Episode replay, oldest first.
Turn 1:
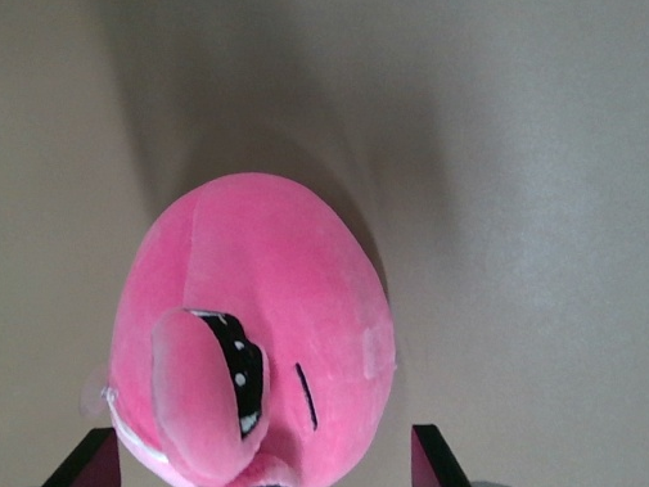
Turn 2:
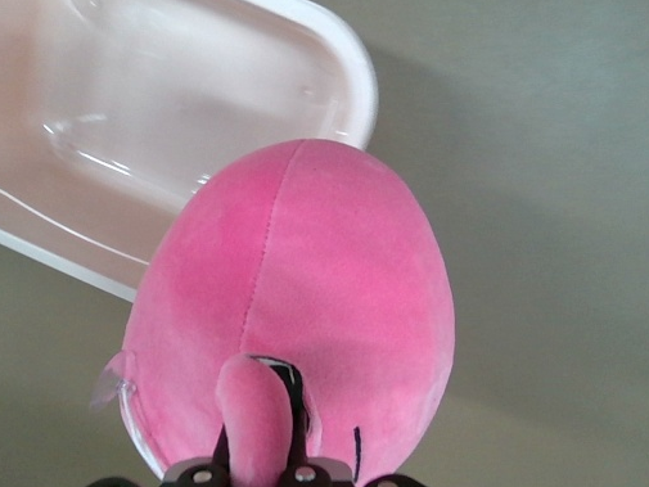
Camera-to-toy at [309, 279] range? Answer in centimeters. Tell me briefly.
Approximately 17.6 cm.
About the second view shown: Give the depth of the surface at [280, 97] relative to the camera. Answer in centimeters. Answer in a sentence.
I'd estimate 44.0 cm.
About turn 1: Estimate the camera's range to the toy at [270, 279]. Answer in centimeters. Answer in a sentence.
The camera is 22.2 cm from the toy at [270, 279].
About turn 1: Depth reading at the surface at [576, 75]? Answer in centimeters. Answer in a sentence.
The surface at [576, 75] sits about 27.8 cm away.
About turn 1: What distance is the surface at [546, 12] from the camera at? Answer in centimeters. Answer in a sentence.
That's 27.6 cm.
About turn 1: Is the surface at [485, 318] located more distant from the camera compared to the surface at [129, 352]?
Yes
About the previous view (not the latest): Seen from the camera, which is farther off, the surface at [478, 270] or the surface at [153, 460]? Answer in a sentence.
It would be the surface at [478, 270].
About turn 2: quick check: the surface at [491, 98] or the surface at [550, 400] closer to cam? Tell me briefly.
Should be the surface at [491, 98].
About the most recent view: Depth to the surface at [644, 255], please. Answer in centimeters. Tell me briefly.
Maybe 44.9 cm.
